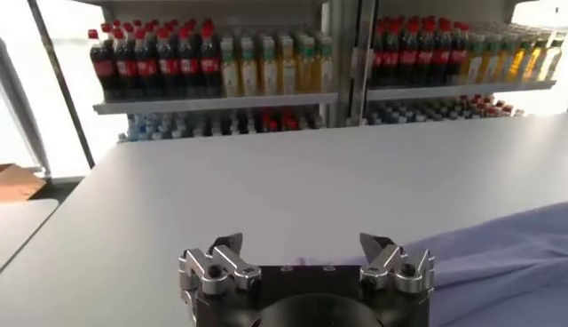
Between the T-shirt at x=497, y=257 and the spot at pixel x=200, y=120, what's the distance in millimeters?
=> About 1179 mm
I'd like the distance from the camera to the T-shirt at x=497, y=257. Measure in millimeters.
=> About 319 mm
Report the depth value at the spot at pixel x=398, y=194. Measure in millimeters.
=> About 440 mm
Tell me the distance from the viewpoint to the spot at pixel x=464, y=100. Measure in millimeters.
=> About 1421 mm
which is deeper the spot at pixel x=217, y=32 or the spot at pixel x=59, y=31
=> The spot at pixel x=59, y=31
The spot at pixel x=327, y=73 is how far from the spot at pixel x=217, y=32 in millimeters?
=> About 462 mm
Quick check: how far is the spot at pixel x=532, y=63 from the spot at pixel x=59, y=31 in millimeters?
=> About 2089 mm
